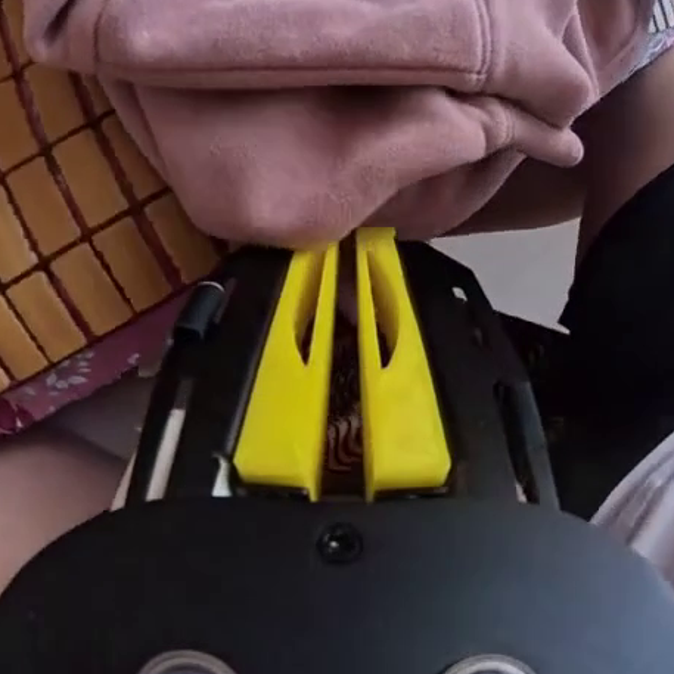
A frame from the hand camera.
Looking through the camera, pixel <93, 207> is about 0.191 m away.
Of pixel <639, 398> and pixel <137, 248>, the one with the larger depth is pixel <639, 398>.
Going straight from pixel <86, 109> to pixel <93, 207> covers 0.052 m.
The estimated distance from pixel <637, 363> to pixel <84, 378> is 0.422 m.
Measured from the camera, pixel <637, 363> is 0.302 m away.
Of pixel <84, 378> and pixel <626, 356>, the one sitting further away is pixel <626, 356>.
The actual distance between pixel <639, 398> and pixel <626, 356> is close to 0.045 m.
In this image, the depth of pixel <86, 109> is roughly 0.173 m.
